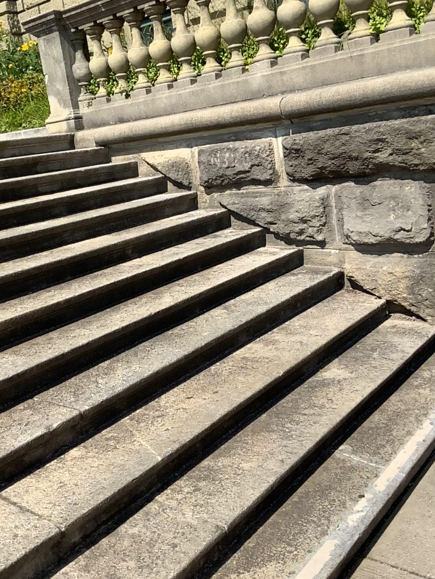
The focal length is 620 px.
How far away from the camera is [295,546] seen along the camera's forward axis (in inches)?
87.3

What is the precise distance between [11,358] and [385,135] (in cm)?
253

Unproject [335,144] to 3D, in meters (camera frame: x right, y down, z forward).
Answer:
(0.77, -0.95, 3.99)

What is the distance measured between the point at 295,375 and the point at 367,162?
1.54 meters

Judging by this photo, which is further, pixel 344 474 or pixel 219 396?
pixel 219 396

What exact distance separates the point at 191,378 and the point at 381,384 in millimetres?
1035

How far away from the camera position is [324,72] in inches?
161

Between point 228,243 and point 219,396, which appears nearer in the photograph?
point 219,396

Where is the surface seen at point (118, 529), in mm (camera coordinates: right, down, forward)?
(-346, 838, 2204)

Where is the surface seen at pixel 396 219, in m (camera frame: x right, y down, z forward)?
(1.14, -0.44, 3.92)

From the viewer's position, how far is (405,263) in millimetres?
3948

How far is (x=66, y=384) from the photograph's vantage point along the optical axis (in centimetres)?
275

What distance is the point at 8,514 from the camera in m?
2.10

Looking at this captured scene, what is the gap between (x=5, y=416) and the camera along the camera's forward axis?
2497mm

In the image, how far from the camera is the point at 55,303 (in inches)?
130

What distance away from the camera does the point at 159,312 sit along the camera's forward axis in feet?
11.2

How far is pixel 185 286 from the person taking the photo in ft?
12.1

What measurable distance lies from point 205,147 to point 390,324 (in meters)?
1.88

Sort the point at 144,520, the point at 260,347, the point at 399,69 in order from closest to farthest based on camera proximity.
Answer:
the point at 144,520 < the point at 260,347 < the point at 399,69

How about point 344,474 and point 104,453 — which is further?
point 344,474

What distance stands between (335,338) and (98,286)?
4.57 feet

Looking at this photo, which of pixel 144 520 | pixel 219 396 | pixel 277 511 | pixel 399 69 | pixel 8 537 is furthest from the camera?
pixel 399 69

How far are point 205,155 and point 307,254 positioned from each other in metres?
1.08
